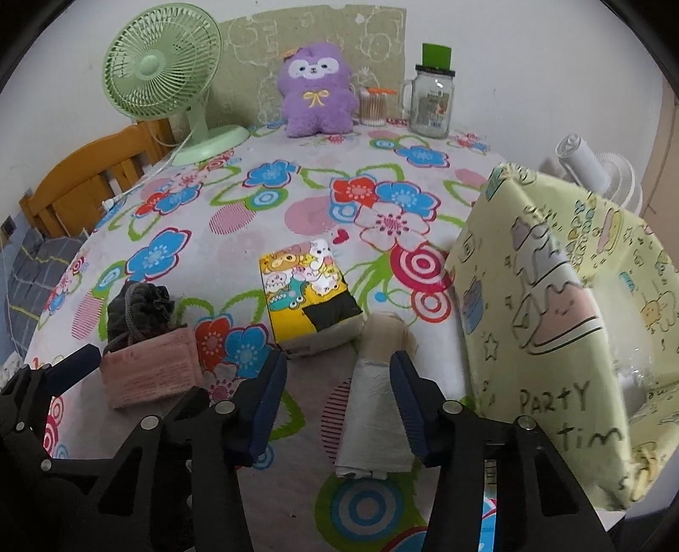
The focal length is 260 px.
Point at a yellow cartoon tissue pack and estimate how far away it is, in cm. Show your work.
Pixel: (307, 293)
Opposite edges: (268, 311), (346, 285)
Apparent size = sqrt((346 - 268)**2 + (311 - 285)**2) = 82 px
Real size ~ 4.9 cm
Distance = focal length * real size / apparent size = 260 * 4.9 / 82 = 15.5 cm
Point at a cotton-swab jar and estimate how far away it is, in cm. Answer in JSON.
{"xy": [373, 106], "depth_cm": 40.9}
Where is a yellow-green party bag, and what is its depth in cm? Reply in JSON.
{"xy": [560, 323], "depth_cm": 6.2}
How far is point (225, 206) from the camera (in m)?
0.269
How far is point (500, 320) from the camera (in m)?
0.102
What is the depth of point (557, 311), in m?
0.064
